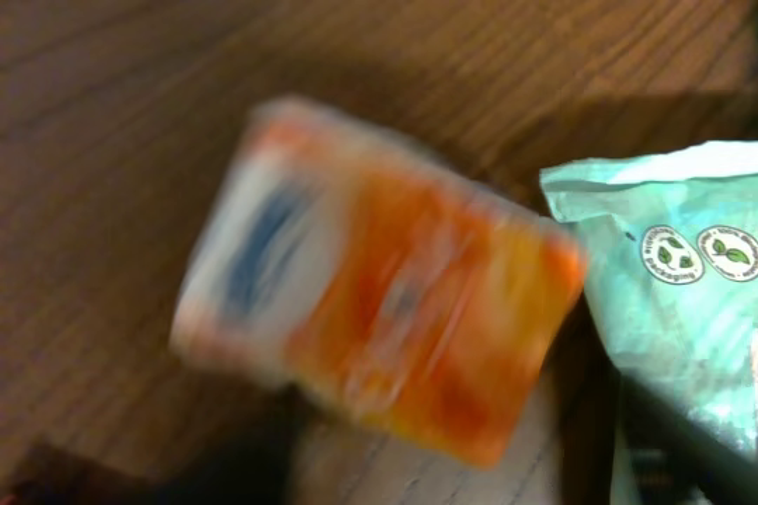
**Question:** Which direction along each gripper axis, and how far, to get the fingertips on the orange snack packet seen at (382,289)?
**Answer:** 0.012 m left, 0.027 m up, 0.007 m forward

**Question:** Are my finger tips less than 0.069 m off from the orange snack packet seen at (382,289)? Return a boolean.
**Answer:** True

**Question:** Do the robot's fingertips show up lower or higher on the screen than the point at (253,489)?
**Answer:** Higher

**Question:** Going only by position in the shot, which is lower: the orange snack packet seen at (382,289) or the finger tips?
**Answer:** The finger tips

